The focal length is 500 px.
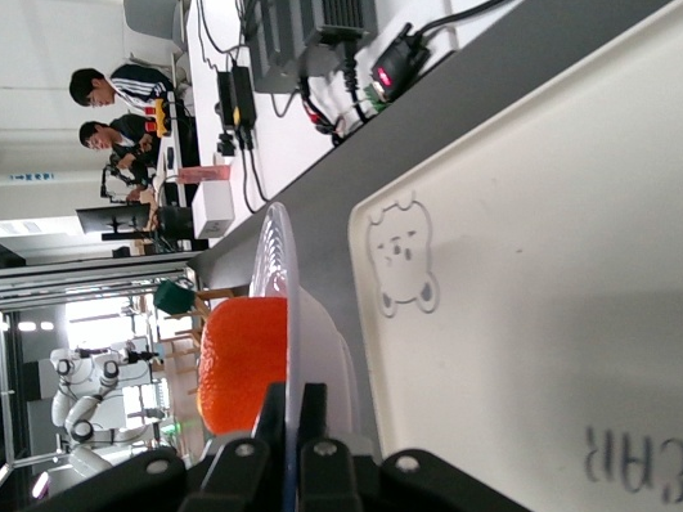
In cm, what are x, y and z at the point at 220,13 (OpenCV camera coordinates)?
(-26.5, -53.2, 106.2)

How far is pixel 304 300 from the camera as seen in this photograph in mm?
185

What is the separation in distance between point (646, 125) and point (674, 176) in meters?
0.028

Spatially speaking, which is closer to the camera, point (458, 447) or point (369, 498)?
point (369, 498)

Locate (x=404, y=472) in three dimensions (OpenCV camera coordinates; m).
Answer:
(0.013, 0.047, 0.109)

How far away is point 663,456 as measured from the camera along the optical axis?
24.2 centimetres

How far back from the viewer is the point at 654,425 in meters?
0.244

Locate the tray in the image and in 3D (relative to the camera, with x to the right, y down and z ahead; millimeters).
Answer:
[573, 256], at (127, 0, 277)

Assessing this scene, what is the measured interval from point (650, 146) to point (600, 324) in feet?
0.307

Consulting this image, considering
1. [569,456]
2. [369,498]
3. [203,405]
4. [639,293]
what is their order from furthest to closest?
[569,456] > [639,293] > [203,405] > [369,498]

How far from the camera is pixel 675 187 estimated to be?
224 mm

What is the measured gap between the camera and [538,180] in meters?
0.294

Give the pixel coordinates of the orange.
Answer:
[243, 362]

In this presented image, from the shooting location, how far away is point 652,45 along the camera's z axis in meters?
0.225

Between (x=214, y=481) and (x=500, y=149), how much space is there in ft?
0.893

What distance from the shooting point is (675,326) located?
231 millimetres

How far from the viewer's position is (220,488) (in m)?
0.105

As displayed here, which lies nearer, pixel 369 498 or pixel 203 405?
pixel 369 498

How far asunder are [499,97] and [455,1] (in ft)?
0.308
